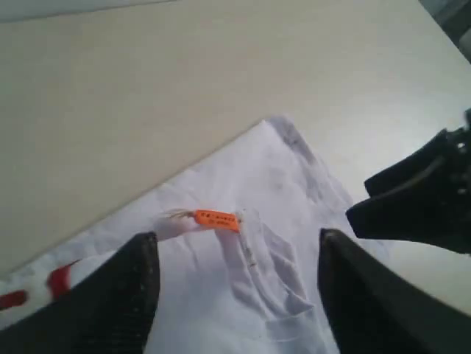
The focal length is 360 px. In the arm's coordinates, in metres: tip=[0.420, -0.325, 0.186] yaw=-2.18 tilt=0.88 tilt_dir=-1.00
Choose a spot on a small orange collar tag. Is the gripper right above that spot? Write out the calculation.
Small orange collar tag: pixel (211, 219)
Where the gripper would land: (127, 299)
Error right in the image ≈ 0.066 m
Error up in the image ≈ 0.070 m
Image right, in the arm's axes = (cos(yaw), sin(yaw)) = (cos(-2.18), sin(-2.18)) = (-0.572, -0.820)
Image up, in the arm's axes = (-sin(yaw), cos(yaw)) = (0.820, -0.572)
Move = error right × image right + error up × image up = 0.066 × (-0.572, -0.820) + 0.070 × (0.820, -0.572) = (0.020, -0.094) m
Goal = tip + move = (0.420, -0.325) + (0.020, -0.094) = (0.440, -0.419) m
Length of the move = √(0.020² + (-0.094)²) = 0.096 m
Lined up (within 0.02 m)? 0.096 ≥ 0.02, so no
